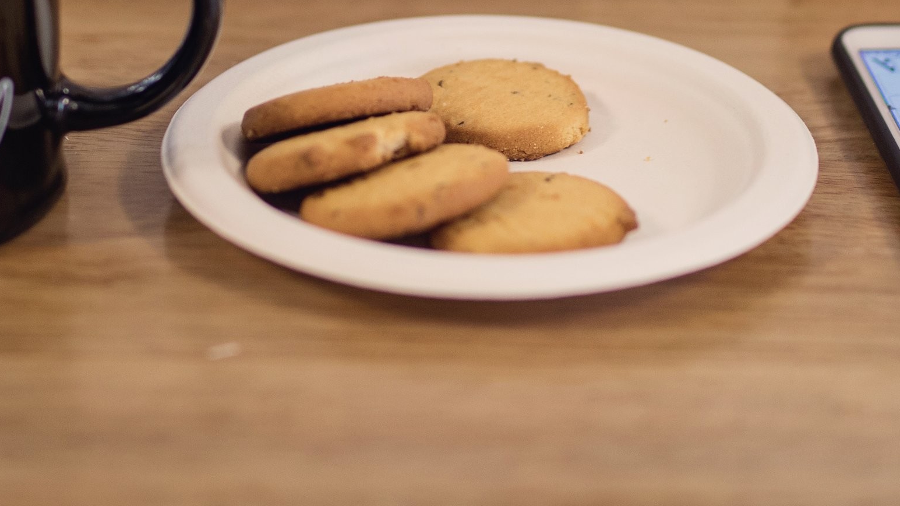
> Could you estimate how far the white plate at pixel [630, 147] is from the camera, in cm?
Around 60.9 centimeters.
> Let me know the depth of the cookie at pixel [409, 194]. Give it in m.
Around 0.542 meters.
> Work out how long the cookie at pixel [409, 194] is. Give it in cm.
Around 4.6 centimeters.
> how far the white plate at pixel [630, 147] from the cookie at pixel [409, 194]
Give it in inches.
Around 3.3 inches.
